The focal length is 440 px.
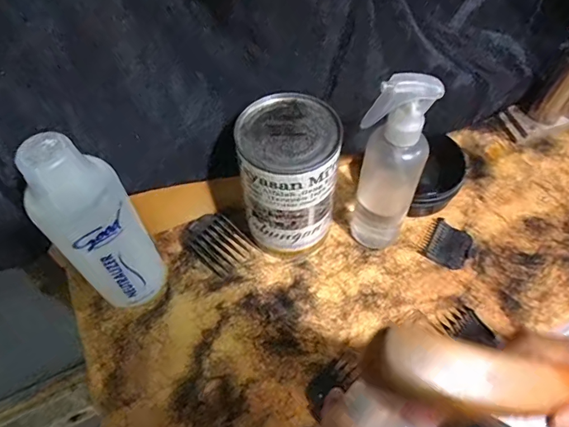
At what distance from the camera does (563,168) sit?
50.3cm

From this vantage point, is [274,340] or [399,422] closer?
[399,422]

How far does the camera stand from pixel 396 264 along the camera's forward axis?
1.443 ft

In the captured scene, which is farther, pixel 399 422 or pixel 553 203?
pixel 553 203

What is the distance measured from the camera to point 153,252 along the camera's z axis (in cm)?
40.1

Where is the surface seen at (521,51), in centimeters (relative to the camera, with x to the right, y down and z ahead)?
(26.2, -17.9, 48.2)

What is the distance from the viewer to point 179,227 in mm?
465

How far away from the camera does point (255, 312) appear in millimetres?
410

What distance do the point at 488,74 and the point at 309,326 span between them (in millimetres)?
335

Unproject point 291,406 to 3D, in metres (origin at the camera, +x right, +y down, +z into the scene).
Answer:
(0.006, 0.161, 0.365)

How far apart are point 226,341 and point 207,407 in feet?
0.19

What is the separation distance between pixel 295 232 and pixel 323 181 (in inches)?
2.58

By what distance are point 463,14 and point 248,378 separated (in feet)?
1.28

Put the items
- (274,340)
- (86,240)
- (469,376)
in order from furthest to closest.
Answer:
1. (274,340)
2. (86,240)
3. (469,376)

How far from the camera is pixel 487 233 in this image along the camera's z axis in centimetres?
45.8

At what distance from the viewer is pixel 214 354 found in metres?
0.39

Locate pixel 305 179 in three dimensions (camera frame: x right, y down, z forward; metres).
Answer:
(0.016, -0.027, 0.339)

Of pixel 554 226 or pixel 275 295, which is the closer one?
pixel 275 295

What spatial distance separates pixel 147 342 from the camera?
0.40 metres

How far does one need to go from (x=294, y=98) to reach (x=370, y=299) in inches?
7.90

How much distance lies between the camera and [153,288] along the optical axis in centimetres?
40.2

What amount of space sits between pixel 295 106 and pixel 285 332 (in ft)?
0.66

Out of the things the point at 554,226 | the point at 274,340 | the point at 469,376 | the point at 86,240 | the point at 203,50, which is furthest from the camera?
the point at 554,226
